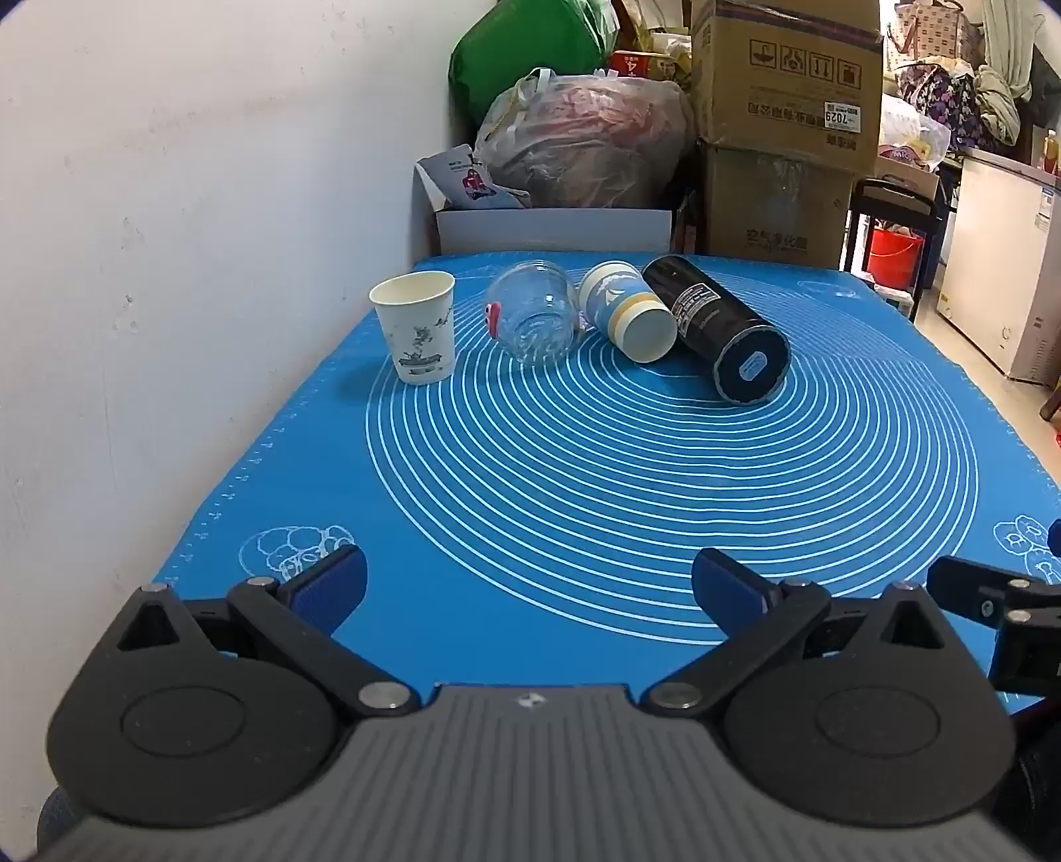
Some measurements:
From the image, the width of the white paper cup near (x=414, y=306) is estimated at 2 inches.
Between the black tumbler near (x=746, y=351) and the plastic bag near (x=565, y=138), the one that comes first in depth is the black tumbler.
